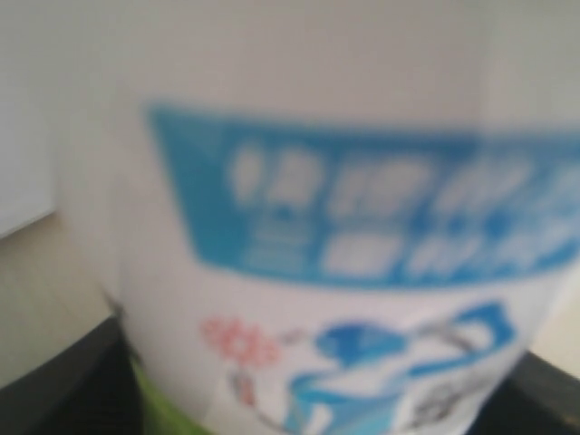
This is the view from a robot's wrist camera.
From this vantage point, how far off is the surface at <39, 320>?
Maybe 14.9 cm.
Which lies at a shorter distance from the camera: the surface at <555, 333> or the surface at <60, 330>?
The closer one is the surface at <60, 330>.
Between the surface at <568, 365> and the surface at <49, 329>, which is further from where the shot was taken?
The surface at <568, 365> is the farther one.
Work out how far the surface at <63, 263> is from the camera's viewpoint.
Roughly 16.6 cm.
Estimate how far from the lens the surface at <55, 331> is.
The surface at <55, 331> sits about 14.8 cm away.
